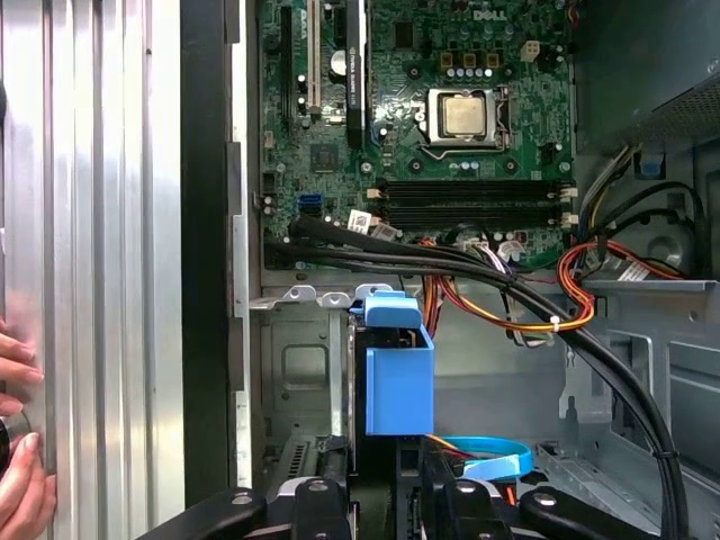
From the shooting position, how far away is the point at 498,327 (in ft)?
1.189

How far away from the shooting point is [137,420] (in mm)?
354

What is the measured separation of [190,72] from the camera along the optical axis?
0.186 metres

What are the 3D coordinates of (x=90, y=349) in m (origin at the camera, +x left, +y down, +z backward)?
(0.216, 0.059, -0.353)

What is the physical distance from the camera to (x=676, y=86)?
0.250 m

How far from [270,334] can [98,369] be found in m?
0.142

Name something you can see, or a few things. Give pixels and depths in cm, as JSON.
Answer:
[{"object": "disk", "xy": [401, 376], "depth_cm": 12.8}]

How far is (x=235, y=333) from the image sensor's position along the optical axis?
0.625ft

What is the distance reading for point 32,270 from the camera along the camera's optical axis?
35.3 centimetres

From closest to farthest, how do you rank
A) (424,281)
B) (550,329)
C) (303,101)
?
(550,329)
(424,281)
(303,101)

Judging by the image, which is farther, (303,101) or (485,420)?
(485,420)

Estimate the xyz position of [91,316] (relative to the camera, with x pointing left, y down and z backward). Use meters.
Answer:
(0.216, 0.033, -0.354)

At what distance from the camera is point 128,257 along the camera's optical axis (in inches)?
14.00

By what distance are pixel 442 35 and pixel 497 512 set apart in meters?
0.351

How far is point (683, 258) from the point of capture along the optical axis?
1.163 ft

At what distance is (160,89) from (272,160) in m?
0.115

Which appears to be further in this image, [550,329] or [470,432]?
[470,432]

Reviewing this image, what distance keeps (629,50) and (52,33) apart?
1.428 ft
